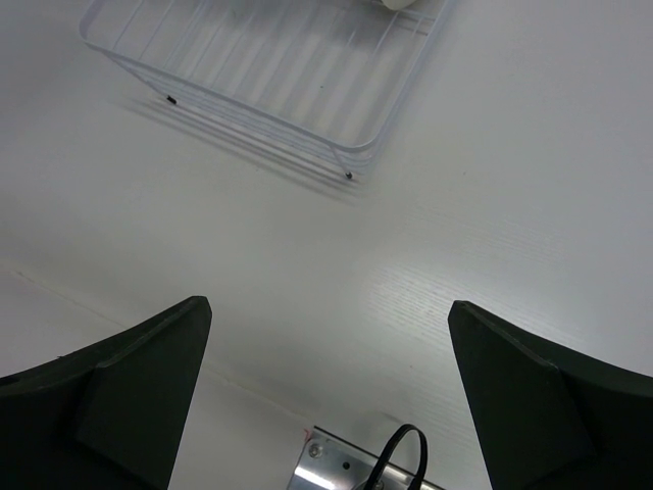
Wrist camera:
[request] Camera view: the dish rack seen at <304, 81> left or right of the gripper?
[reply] left
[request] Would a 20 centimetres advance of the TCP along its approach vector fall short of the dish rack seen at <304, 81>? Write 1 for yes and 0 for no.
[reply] 1
